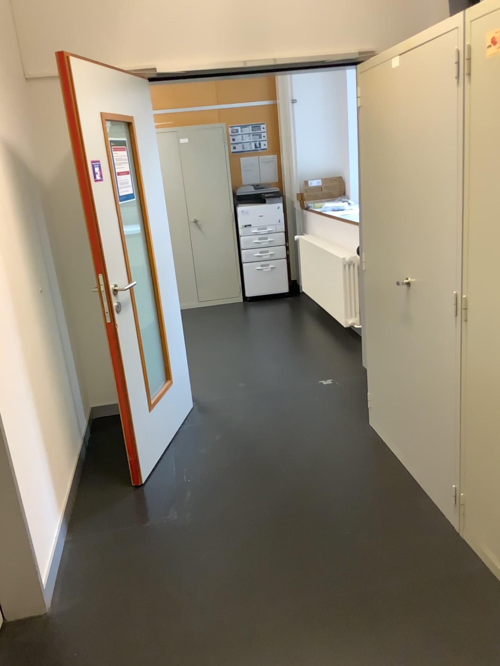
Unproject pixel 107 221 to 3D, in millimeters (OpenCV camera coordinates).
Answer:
(-634, -467, 2469)

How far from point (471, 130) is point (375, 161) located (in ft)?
2.86

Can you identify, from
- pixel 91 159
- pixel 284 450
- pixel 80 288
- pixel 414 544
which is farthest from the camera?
pixel 80 288

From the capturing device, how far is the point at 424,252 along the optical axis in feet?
7.22

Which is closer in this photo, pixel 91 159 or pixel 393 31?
pixel 91 159

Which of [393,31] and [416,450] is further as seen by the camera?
[393,31]

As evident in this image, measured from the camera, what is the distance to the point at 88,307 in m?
3.38

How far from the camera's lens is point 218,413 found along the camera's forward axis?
11.5 ft

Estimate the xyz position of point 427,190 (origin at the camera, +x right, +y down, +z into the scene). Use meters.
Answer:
(0.68, -0.52, 2.10)

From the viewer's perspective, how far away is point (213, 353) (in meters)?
4.61

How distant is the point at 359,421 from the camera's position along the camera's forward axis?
10.6ft

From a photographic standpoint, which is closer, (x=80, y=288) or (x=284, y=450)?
(x=284, y=450)

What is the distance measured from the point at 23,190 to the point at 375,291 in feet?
5.80

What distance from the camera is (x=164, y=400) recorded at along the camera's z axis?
10.2 ft

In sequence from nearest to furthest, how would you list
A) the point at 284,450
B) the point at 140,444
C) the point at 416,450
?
the point at 416,450
the point at 140,444
the point at 284,450

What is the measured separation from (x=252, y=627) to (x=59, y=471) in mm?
1125

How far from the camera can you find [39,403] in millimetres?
2359

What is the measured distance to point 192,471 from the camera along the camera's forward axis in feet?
9.44

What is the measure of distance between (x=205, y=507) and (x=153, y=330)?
97 centimetres

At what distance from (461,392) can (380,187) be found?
3.47 feet

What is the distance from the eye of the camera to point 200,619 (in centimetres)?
193

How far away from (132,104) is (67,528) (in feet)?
6.81

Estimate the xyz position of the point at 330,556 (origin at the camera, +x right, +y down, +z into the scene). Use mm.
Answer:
(321, 906, 2166)
